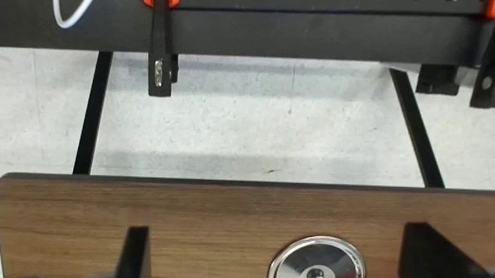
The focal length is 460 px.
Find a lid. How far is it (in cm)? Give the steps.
Pixel: (316, 276)
Edges: (268, 277), (363, 277)
Size in the image = 363 - 268 = 95 px
Real size: about 9.7 cm
Distance = focal length * real size / size in the image = 460 * 9.7 / 95 = 47.0 cm
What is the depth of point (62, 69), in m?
1.13
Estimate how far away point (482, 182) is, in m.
1.18
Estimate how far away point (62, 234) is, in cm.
46.1
